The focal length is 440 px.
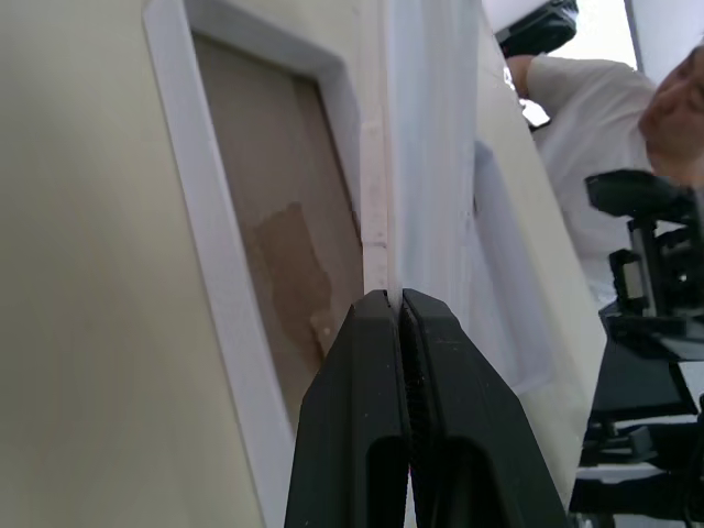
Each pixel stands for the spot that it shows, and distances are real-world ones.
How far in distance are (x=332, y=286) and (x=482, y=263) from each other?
0.19m

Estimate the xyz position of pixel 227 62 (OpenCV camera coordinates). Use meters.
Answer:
(-0.053, -0.088, 0.182)

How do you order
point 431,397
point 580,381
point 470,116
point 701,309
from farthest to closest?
point 580,381 → point 701,309 → point 470,116 → point 431,397

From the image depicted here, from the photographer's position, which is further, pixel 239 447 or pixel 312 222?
pixel 312 222

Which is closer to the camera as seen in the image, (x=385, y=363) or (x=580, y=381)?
(x=385, y=363)

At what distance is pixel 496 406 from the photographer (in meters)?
0.06

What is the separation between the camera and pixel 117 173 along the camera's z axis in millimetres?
133

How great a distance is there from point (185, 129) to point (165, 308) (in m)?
0.06

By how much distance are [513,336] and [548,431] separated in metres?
0.08

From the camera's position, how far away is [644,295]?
0.724 feet

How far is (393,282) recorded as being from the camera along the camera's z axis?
0.09 meters

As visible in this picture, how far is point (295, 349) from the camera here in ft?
0.54

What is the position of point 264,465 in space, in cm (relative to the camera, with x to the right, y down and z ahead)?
(-2.8, 6.3, 13.6)

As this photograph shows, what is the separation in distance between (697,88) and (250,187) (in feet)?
2.87

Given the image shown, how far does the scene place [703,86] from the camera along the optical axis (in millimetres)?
714

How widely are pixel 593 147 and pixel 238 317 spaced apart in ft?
2.96

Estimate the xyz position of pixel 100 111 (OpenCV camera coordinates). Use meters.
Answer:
(-0.079, -0.049, 0.134)

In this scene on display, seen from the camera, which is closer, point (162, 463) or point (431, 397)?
point (431, 397)

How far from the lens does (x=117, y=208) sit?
12.9 cm

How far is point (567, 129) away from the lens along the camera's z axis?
0.87m

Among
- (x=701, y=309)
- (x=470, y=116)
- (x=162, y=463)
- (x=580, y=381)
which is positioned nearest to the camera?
(x=162, y=463)

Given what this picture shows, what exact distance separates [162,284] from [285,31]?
0.15 m

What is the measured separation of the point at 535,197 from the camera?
1.956ft
